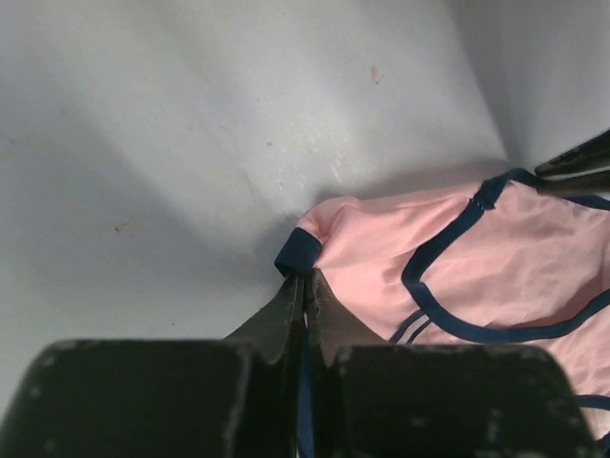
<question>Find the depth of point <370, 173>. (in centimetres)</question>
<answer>Maybe 15.1 centimetres.</answer>
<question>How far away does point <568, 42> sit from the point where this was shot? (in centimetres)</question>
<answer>Roughly 16.4 centimetres from the viewpoint.</answer>
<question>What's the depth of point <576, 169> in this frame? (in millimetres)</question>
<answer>I'd say 149 millimetres.</answer>
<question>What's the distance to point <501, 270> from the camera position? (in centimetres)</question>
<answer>18.9 centimetres or so.</answer>
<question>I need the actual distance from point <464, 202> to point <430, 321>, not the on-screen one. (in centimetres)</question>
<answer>It's about 5.9 centimetres.</answer>
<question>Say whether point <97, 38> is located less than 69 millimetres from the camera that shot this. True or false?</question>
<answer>false</answer>
